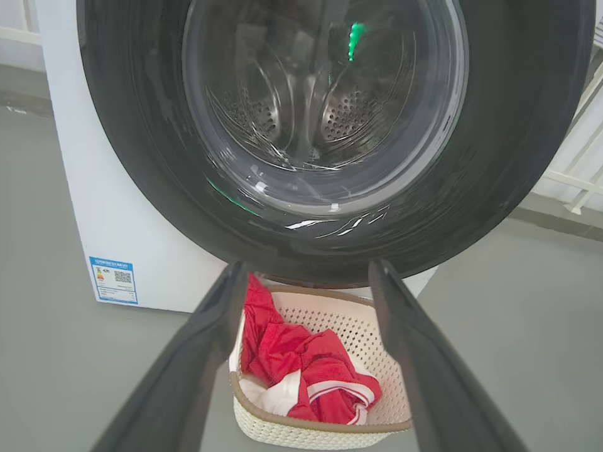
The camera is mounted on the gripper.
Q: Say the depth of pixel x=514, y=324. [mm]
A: 851 millimetres
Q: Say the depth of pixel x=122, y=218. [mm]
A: 474 millimetres
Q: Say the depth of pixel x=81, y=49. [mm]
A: 320 millimetres
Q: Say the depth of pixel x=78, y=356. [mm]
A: 515 millimetres
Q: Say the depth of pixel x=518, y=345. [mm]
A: 784 millimetres
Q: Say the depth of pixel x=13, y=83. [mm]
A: 1122 millimetres
